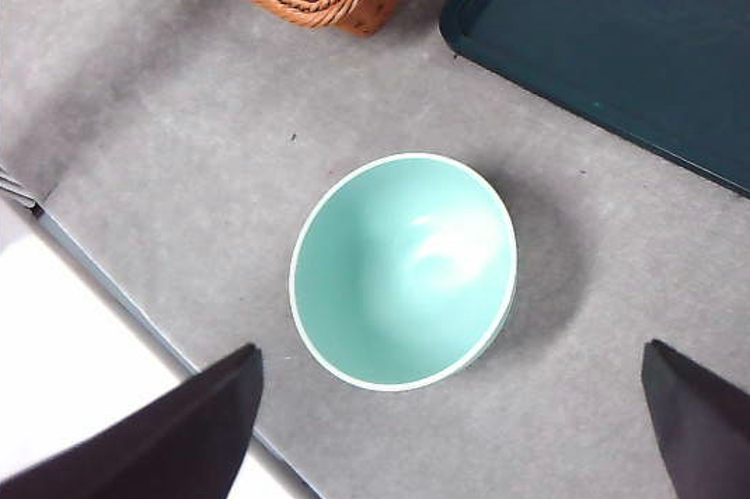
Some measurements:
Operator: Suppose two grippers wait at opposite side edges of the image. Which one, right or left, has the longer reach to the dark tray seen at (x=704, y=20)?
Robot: Left.
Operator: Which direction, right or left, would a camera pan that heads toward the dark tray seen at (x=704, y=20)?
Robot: Right.
